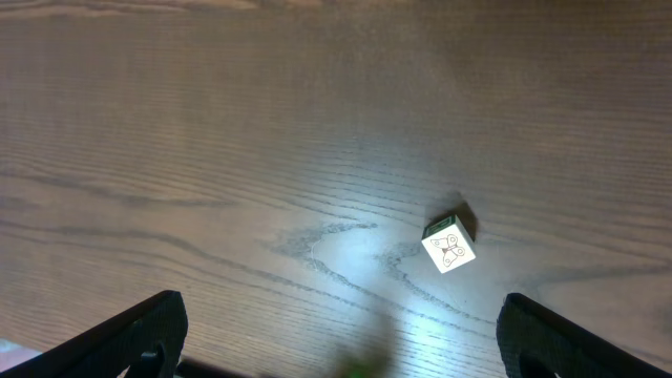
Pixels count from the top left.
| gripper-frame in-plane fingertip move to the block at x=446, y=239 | 8 centimeters to the right, 8 centimeters down. |
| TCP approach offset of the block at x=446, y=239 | 14 centimeters. |
